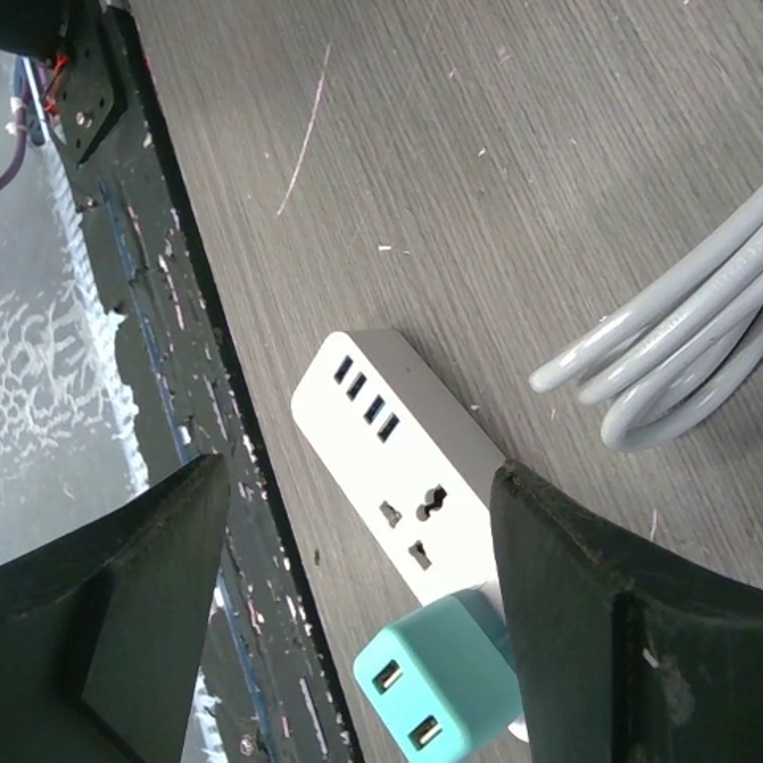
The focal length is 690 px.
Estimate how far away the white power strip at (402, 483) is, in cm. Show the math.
Real span ≈ 5.7 cm
Edge pixels: (360, 514), (481, 429)
Span in the image = √((481 − 360)² + (514 − 429)²) = 148 px
Depth = focal length × real span ÷ span in the image = 690 × 5.7 ÷ 148 = 26.6 cm
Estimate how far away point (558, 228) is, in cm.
23.5
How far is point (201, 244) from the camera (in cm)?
39.2
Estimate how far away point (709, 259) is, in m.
0.159
